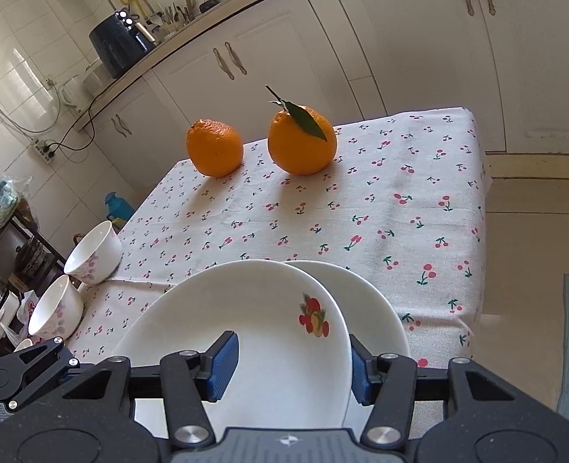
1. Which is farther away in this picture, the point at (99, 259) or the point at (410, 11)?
the point at (410, 11)
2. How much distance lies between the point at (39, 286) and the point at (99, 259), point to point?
approximately 128.7 centimeters
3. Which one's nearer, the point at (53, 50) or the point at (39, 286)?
the point at (39, 286)
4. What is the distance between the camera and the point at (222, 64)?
approximately 106.9 centimeters
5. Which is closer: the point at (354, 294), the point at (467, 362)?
the point at (467, 362)
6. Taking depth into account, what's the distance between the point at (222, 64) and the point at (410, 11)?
approximately 67.3 centimeters
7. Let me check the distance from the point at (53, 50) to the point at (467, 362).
approximately 240.9 centimeters
